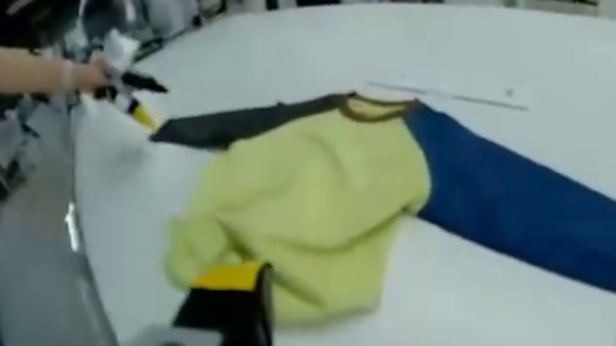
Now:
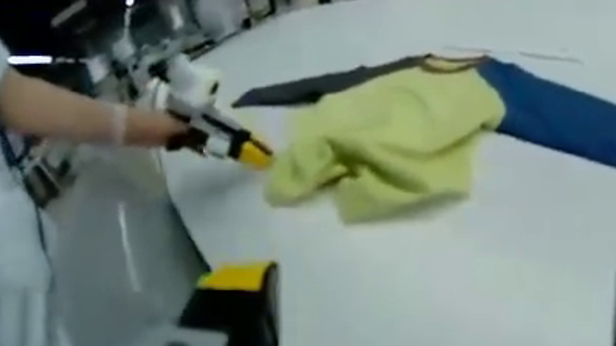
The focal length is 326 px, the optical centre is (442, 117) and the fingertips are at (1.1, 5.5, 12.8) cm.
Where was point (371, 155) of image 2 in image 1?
[261, 253]
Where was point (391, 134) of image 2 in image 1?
[295, 213]
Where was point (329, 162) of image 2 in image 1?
[224, 248]
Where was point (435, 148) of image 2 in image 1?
[341, 241]
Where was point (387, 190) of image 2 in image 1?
[283, 298]
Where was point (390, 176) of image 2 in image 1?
[284, 280]
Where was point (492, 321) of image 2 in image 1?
out of view
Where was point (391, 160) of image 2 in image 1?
[285, 260]
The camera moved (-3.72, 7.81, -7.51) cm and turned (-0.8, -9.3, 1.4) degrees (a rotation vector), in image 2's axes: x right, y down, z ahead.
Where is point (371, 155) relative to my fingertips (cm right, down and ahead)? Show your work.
In image 1: (261, 253)
Lens distortion: too large to triangulate
Depth by eye ≈ 33.2 cm
Right of the camera = (x - centre x) · depth / focal length = (371 - 442) · 33.2 / 326 = -7.2 cm
Down from the camera = (y - centre y) · depth / focal length = (155 - 117) · 33.2 / 326 = 3.9 cm
From the fingertips = (right, down, depth) - fingertips = (-7.2, 3.9, 33.2) - (1.1, 5.5, 12.8) = (-8.3, -1.6, 20.4) cm
Would the fingertips close on that exact spot? no
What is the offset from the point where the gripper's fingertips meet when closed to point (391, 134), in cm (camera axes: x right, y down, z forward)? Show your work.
In image 1: (295, 213)
Lens distortion: too large to triangulate
Depth by eye ≈ 37.3 cm
Right of the camera = (x - centre x) · depth / focal length = (391 - 442) · 37.3 / 326 = -5.8 cm
Down from the camera = (y - centre y) · depth / focal length = (134 - 117) · 37.3 / 326 = 1.9 cm
From the fingertips = (right, down, depth) - fingertips = (-5.8, 1.9, 37.3) - (1.1, 5.5, 12.8) = (-6.9, -3.6, 24.5) cm
Would the fingertips close on that exact spot? no
